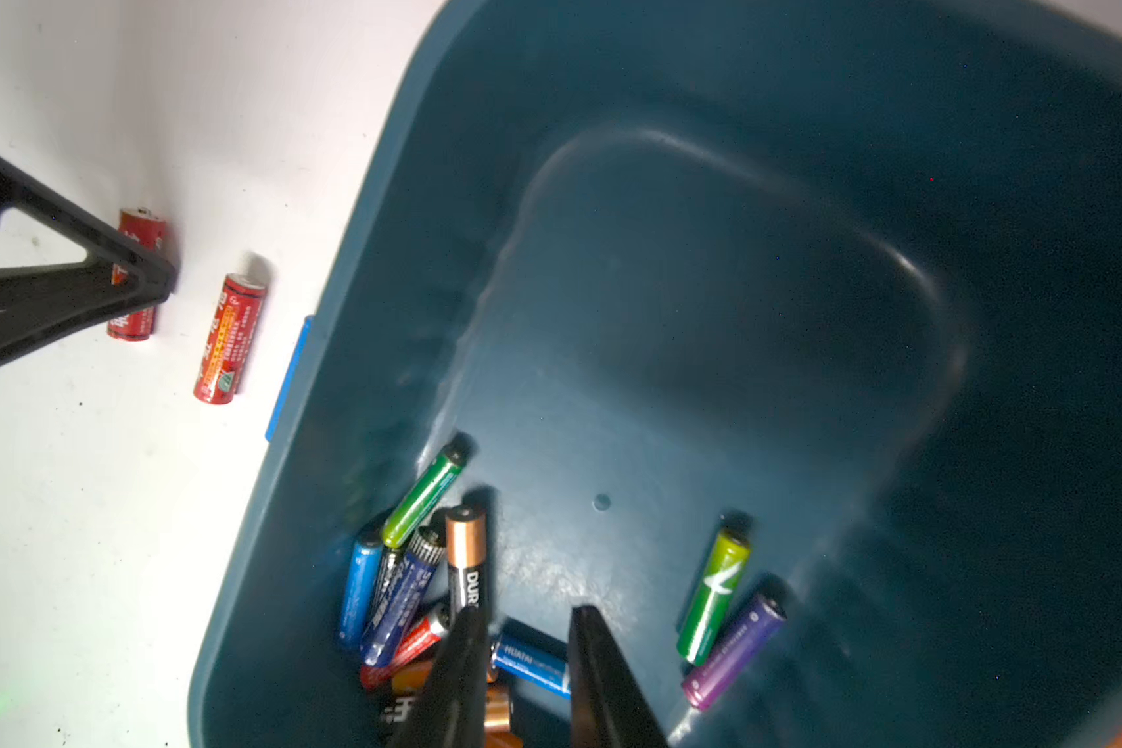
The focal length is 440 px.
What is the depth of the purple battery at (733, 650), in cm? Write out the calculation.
Actual span ≈ 4.6 cm
Endpoints: (689, 703), (775, 601)
Span in the image = √((775 - 689)² + (703 - 601)²) = 133 px
Distance from the camera = focal length × actual span / span in the image = 440 × 4.6 / 133 = 15.2 cm
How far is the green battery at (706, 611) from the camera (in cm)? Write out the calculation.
Actual span ≈ 4.5 cm
Endpoints: (688, 660), (737, 534)
Span in the image = √((737 - 688)² + (660 - 534)²) = 135 px
Distance from the camera = focal length × actual span / span in the image = 440 × 4.5 / 135 = 14.7 cm
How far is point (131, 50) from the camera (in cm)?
16.4
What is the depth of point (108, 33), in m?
0.165
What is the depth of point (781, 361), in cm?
13.6
